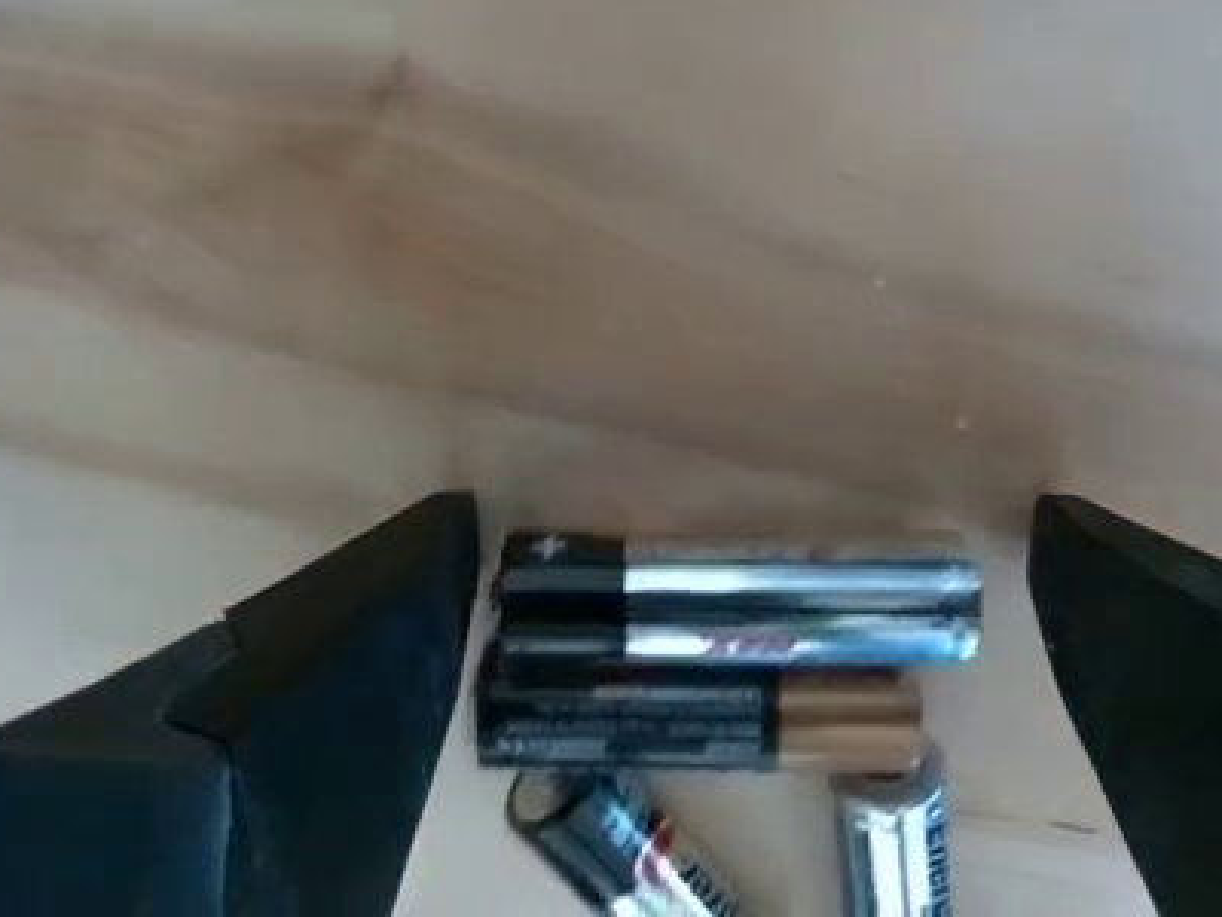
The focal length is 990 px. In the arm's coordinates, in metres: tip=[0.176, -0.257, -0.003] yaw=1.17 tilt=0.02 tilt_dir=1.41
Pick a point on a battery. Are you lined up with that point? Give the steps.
Battery: pixel (890, 808)
Going straight down, the gripper lands at: (747, 542)
Error right in the picture ≈ 0.016 m
Error up in the picture ≈ -0.031 m
Picture right, in the arm's axes = (cos(yaw), sin(yaw)) = (cos(1.17), sin(1.17)) = (0.390, 0.921)
Picture up, in the arm's axes = (-sin(yaw), cos(yaw)) = (-0.921, 0.390)
Move = error right × picture right + error up × picture up = 0.016 × (0.390, 0.921) + (-0.031) × (-0.921, 0.390) = (0.035, 0.003) m
Target = tip + move = (0.176, -0.257) + (0.035, 0.003) = (0.211, -0.254) m
Length of the move = √(0.035² + 0.003²) = 0.035 m
Lined up (within 0.02 m)? 0.035 ≥ 0.02, so no
